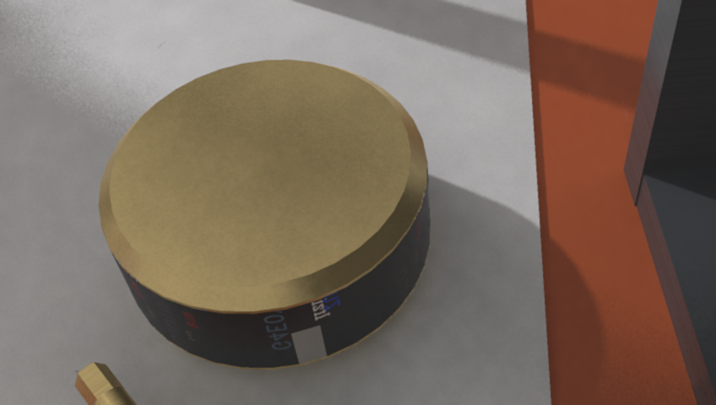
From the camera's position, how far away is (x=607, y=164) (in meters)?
0.272

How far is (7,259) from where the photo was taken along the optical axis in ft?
0.873

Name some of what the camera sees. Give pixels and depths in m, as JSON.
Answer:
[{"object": "can", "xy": [269, 213], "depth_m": 0.223}]

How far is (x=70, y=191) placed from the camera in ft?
0.922

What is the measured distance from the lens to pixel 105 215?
0.230 metres

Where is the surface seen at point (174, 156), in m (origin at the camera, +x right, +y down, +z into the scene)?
(-0.047, -0.012, 0.238)

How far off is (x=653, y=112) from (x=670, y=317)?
0.174ft

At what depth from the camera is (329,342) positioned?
227 millimetres

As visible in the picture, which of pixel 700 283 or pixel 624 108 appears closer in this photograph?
pixel 700 283

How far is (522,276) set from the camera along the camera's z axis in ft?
0.810

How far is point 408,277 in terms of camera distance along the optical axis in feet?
0.770

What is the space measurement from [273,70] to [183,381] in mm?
88

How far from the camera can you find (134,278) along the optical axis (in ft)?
0.722

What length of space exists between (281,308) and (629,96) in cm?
14.1

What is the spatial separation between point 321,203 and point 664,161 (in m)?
0.095

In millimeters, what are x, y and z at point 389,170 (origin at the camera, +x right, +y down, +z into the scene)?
(8, -8, 229)

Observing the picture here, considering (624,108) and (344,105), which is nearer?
(344,105)

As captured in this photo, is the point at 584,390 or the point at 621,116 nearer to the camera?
the point at 584,390
